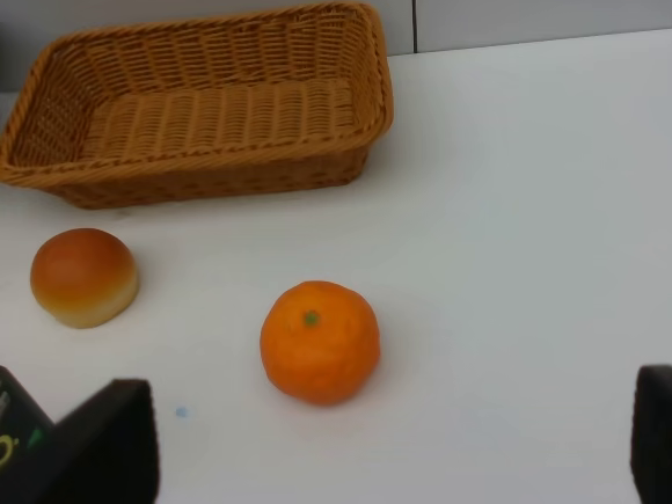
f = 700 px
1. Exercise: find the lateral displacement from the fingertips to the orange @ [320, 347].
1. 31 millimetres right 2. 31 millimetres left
2. 31 millimetres left
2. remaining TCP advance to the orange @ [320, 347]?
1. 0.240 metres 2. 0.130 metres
1. 0.240 metres
